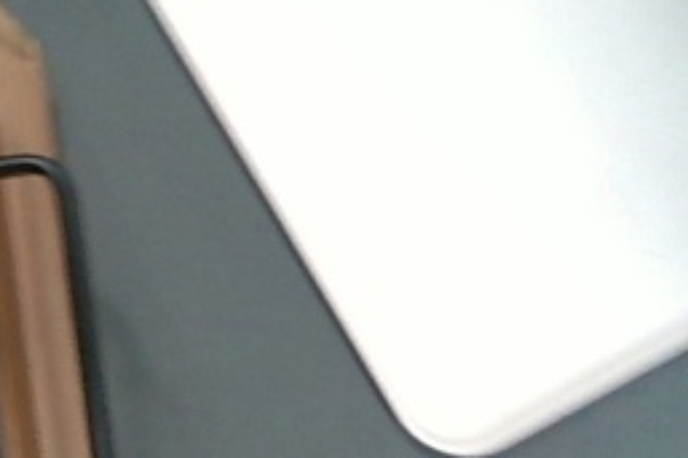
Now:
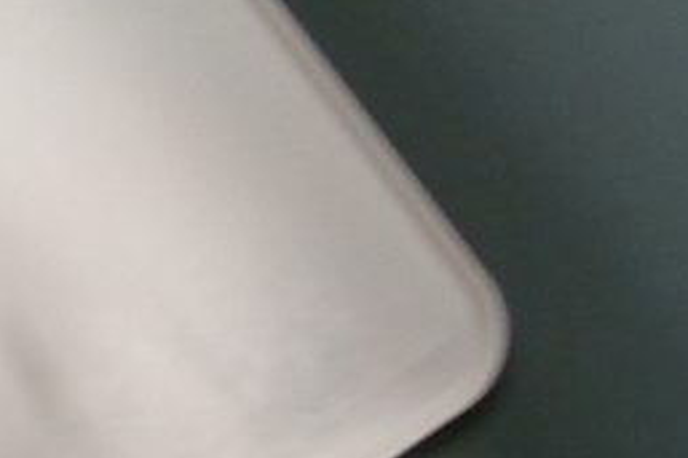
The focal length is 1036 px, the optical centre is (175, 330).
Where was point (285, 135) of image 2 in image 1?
out of view
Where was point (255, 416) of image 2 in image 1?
out of view
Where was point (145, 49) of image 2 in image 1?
out of view
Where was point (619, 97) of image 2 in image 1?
out of view
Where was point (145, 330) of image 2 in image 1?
[618, 147]
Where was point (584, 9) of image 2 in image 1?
out of view
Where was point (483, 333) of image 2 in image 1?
out of view
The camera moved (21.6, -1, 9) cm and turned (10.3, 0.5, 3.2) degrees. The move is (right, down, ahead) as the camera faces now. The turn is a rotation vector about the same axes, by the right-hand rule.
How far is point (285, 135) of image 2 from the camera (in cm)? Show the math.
In image 1: out of view, so can't triangulate
Estimated depth ≈ 41.3 cm
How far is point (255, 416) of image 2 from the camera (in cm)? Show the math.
In image 1: out of view, so can't triangulate
Estimated depth ≈ 39.9 cm
